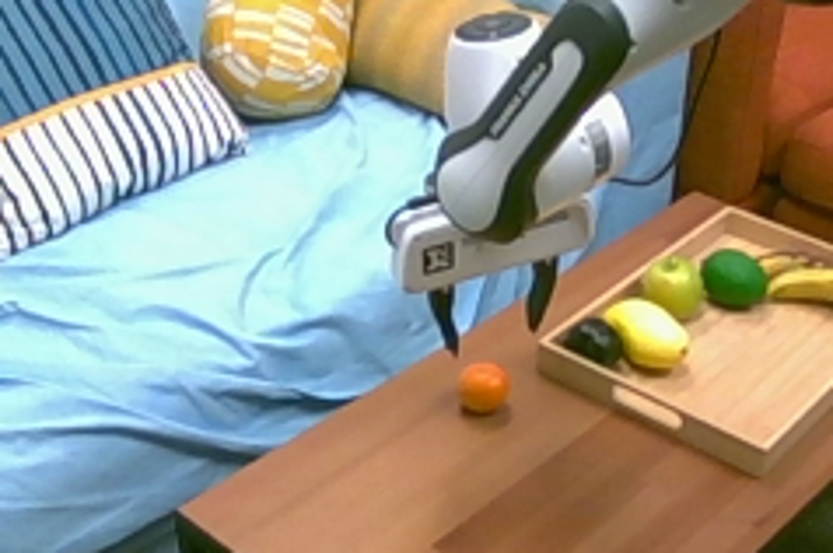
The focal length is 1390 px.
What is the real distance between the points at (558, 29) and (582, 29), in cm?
2.2
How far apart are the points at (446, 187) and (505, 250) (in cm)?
20.9
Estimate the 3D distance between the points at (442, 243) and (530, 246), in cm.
9.2
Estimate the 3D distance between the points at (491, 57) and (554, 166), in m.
0.117
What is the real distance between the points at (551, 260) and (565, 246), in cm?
2.3
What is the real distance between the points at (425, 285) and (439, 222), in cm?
6.7
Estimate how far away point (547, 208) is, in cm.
112.4
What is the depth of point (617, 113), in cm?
115.4
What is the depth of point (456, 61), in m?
1.175
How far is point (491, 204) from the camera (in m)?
1.096
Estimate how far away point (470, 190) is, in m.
1.099
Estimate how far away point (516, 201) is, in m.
1.088
